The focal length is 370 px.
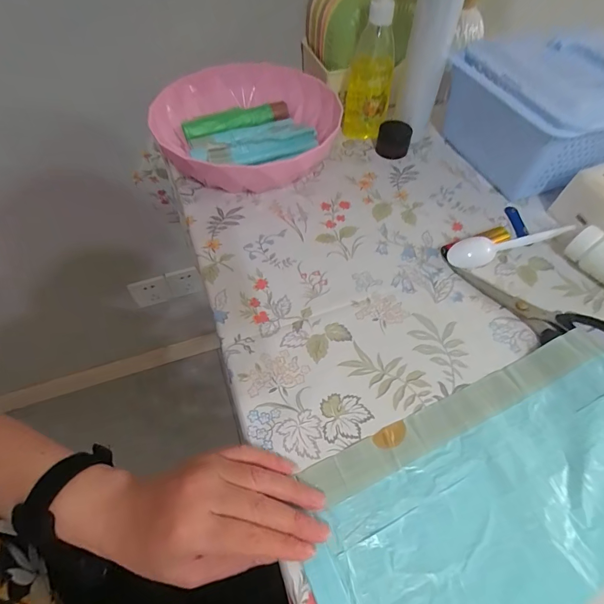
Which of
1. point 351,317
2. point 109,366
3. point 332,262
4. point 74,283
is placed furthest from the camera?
point 109,366

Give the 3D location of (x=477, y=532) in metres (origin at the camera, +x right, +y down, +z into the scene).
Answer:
(0.122, 0.161, 0.262)

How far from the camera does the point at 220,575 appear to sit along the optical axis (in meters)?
0.261

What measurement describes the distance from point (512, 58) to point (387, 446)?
47.6 cm

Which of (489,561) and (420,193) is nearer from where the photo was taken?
(489,561)

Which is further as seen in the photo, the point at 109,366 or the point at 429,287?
the point at 109,366

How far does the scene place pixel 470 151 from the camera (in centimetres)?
50.5

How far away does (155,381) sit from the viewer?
1.141 metres

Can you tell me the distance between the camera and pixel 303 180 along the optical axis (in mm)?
488

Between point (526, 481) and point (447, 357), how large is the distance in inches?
4.30

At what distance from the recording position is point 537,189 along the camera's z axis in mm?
460

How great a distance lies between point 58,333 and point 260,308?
29.63 inches

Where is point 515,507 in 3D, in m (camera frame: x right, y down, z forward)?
(0.154, 0.148, 0.269)

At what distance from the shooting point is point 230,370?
0.330 meters

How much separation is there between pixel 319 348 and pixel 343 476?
0.110 metres

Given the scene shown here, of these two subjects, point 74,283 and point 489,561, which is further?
point 74,283

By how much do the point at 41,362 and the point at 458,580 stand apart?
1011mm

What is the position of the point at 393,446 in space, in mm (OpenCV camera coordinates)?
(72, 114, 295)

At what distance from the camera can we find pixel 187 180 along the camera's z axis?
47.9 cm

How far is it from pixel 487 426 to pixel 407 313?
12.1 centimetres

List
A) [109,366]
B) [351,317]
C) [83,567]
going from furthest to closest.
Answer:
1. [109,366]
2. [83,567]
3. [351,317]

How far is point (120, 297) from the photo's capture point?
2.866 feet

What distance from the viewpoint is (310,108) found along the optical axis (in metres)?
0.544
